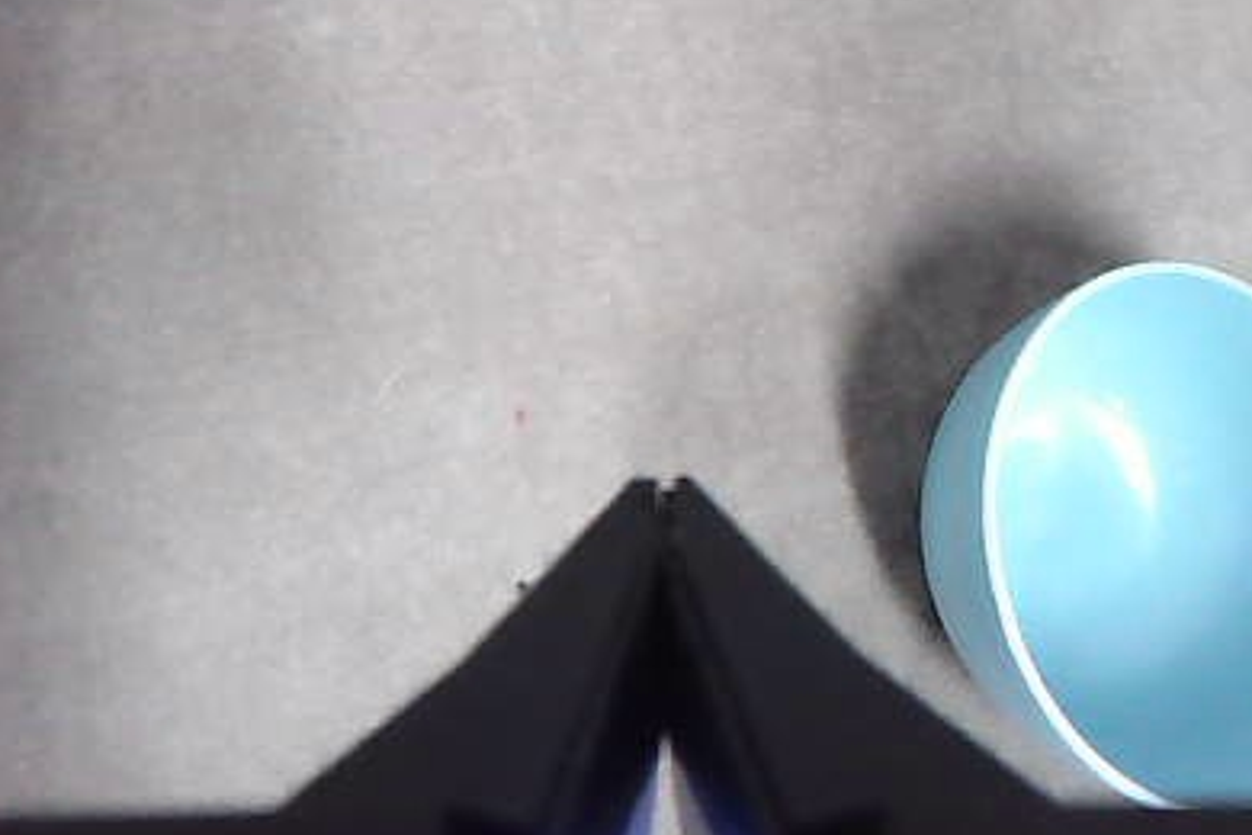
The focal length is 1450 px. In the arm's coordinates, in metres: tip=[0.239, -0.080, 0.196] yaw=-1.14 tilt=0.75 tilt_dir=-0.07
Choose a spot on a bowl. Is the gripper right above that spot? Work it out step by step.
Bowl: at (1166, 537)
Spot straight below the gripper: (281, 630)
Offset right in the picture ≈ 0.220 m
Offset up in the picture ≈ 0.023 m
Picture right, in the arm's axes = (cos(yaw), sin(yaw)) = (cos(-1.14), sin(-1.14)) = (0.418, -0.909)
Picture up, in the arm's axes = (-sin(yaw), cos(yaw)) = (0.909, 0.418)
Move = offset right * picture right + offset up * picture up = 0.220 * (0.418, -0.909) + 0.023 * (0.909, 0.418) = (0.113, -0.190) m
Target = tip + move = (0.239, -0.080) + (0.113, -0.190) = (0.352, -0.270) m
Length of the move = sqrt(0.113^2 + (-0.190)^2) = 0.221 m
Lined up (within 0.02 m)? 0.221 >= 0.02, so no
